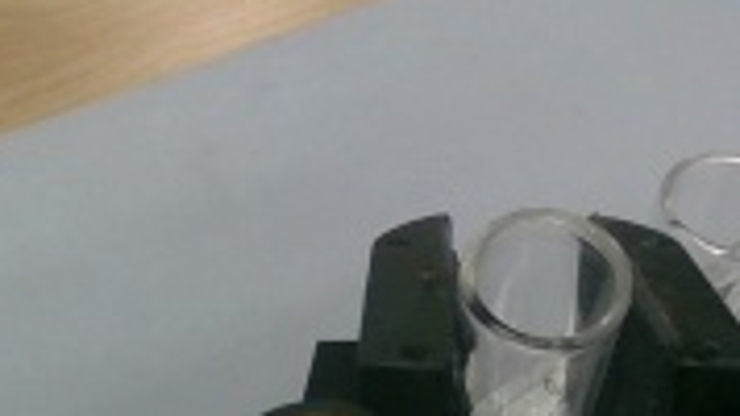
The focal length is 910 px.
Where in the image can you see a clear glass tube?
(542, 330)

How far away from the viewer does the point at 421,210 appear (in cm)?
24.2

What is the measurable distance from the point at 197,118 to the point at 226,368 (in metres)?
0.082

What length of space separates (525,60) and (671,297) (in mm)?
199

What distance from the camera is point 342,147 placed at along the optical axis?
25.6cm

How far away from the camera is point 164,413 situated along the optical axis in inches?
8.14

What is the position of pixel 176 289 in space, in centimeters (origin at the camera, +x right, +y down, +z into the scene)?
(-4.8, 2.1, 22.8)

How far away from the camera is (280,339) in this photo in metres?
0.218

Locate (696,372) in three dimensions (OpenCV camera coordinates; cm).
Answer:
(2.8, 1.4, 7.4)

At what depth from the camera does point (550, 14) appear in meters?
0.289

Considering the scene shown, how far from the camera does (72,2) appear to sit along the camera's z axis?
32.9 centimetres

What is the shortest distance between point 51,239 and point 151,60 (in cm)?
9.1

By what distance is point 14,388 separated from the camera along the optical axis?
212 millimetres

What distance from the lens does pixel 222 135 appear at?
0.260 m
